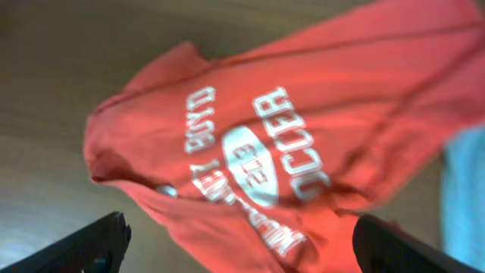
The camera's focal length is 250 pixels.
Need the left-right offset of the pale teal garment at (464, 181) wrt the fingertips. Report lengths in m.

Right: 0.303 m.

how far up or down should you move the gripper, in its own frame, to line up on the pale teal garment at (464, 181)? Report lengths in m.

Down: 0.123 m.

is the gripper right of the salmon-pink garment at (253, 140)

No.

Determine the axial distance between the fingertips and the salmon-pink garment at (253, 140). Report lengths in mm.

260 mm.

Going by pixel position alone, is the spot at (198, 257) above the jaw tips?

No.

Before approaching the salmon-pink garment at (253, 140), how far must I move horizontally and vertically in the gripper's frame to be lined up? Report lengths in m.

Right: 0.018 m; down: 0.088 m.

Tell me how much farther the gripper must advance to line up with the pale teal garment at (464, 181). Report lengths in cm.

20.6 cm.

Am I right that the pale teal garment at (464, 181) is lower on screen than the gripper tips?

No.

